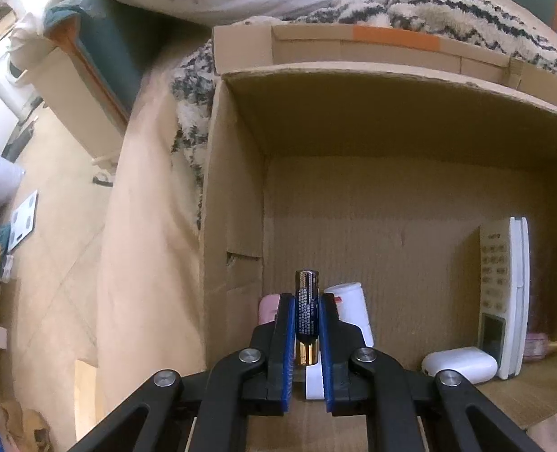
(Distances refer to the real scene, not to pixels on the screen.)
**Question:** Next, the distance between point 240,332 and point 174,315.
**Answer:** 9.8 cm

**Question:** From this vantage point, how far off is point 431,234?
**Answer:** 19.3 cm

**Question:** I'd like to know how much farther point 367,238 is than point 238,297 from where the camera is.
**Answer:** 5.1 cm

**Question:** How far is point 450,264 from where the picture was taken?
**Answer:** 18.7 cm

